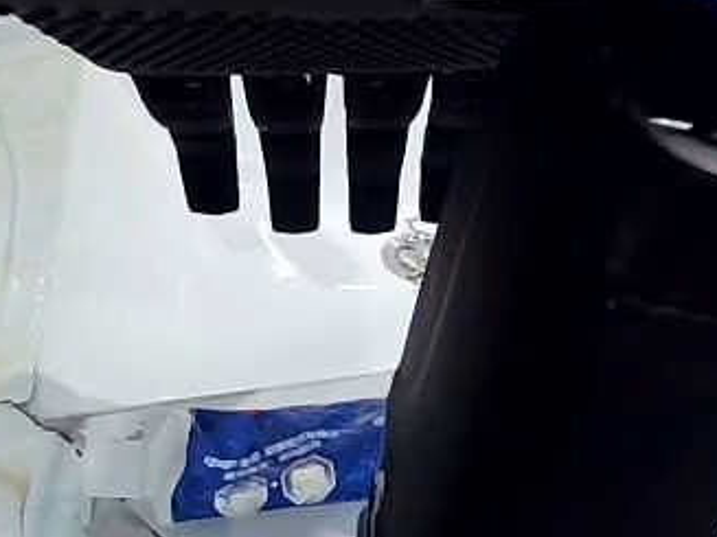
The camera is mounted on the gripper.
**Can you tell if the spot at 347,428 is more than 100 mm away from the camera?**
yes

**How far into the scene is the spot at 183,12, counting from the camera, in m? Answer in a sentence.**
In this image, the depth of the spot at 183,12 is roughly 0.065 m.

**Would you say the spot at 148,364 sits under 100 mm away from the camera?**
no

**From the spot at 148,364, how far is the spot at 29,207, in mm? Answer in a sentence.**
As the crow flies, the spot at 148,364 to the spot at 29,207 is 136 mm.

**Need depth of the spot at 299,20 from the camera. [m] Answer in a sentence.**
The distance from the camera to the spot at 299,20 is 0.067 m.

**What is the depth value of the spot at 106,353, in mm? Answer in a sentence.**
Relative to the camera, the spot at 106,353 sits at a depth of 272 mm.

